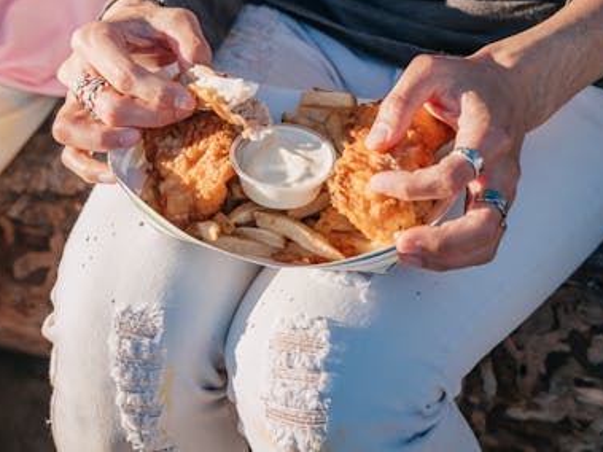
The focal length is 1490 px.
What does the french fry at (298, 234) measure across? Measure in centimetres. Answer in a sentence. I'd say 1.1 centimetres.
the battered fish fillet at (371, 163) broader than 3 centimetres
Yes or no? Yes.
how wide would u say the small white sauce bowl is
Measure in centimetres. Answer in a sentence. It's about 5.8 centimetres across.
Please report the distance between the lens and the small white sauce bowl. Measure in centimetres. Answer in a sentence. I'd say 89.0 centimetres.
